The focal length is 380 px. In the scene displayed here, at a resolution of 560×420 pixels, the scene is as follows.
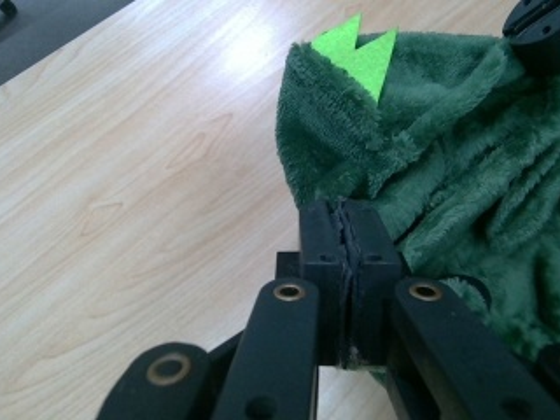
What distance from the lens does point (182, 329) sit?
0.209 m

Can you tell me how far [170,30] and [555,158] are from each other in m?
0.316

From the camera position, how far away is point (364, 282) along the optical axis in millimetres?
75

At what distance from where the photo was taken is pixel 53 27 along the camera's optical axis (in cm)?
159.7

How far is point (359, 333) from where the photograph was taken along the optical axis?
0.259 ft

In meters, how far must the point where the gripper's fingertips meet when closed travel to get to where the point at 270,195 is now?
0.133

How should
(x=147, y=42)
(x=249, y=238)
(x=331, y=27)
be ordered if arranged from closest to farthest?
1. (x=249, y=238)
2. (x=331, y=27)
3. (x=147, y=42)

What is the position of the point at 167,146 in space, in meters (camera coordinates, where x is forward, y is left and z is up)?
(0.275, 0.080, 0.046)

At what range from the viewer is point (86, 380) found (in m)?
0.204

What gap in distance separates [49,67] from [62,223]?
0.552ft

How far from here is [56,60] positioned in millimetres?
343

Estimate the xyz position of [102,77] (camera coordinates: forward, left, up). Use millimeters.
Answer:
(322, 148, 110)

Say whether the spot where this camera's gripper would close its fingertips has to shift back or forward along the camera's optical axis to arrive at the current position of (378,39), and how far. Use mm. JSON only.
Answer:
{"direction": "forward", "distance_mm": 19}

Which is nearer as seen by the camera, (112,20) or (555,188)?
(555,188)

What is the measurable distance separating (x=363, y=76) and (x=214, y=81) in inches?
8.06

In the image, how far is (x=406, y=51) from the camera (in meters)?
0.142

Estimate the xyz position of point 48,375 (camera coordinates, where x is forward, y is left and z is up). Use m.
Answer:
(0.208, 0.124, -0.089)

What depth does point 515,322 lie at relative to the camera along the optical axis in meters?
0.161

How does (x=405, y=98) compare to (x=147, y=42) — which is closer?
(x=405, y=98)

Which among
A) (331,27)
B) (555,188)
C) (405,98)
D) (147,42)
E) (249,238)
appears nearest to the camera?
(405,98)

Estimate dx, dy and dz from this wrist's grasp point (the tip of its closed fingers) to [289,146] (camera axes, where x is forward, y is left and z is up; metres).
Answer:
(0.005, 0.011, 0.027)

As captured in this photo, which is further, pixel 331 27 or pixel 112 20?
pixel 112 20

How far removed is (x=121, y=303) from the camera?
22.2cm

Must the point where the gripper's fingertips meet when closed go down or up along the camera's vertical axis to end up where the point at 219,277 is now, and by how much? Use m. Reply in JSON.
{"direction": "down", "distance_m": 0.031}

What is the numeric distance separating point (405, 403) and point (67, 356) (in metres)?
0.207

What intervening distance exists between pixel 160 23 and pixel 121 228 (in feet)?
0.682
